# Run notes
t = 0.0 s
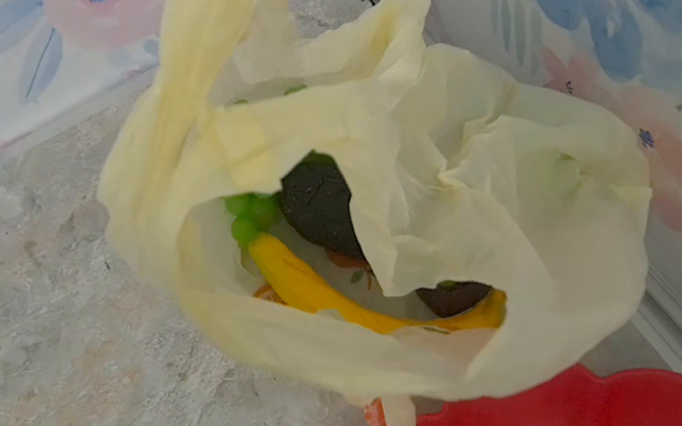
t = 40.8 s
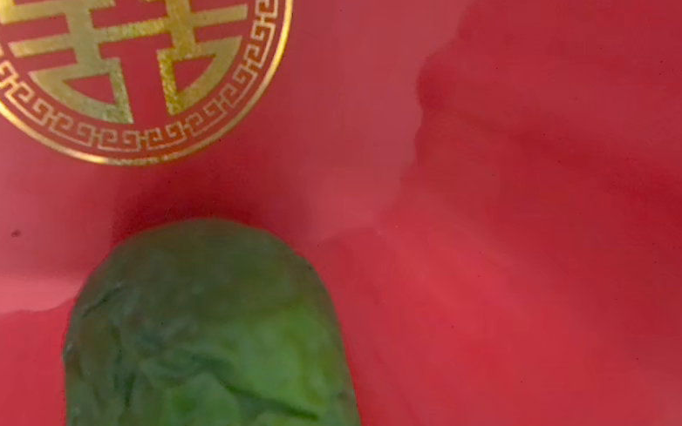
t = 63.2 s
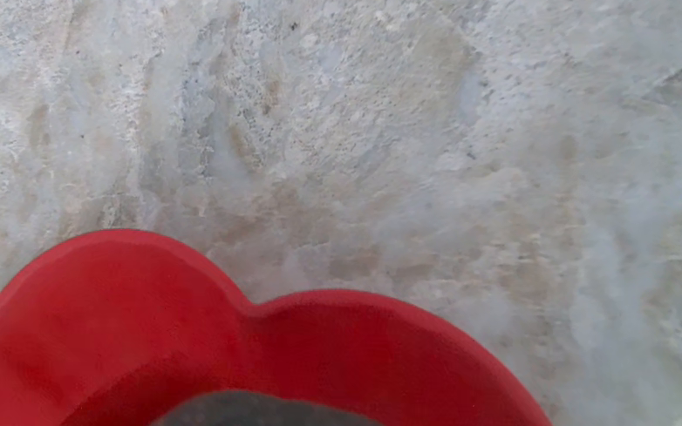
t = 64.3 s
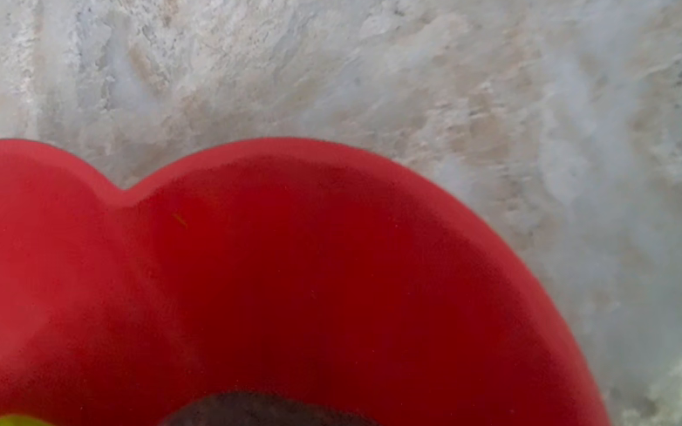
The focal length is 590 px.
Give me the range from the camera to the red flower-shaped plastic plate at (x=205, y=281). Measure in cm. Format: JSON {"estimate_cm": 11.7}
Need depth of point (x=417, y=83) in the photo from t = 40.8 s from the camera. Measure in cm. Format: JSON {"estimate_cm": 12.9}
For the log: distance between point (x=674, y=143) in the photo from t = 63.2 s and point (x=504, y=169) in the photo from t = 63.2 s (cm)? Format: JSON {"estimate_cm": 4.5}
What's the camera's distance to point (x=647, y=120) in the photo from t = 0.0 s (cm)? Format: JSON {"estimate_cm": 38.5}
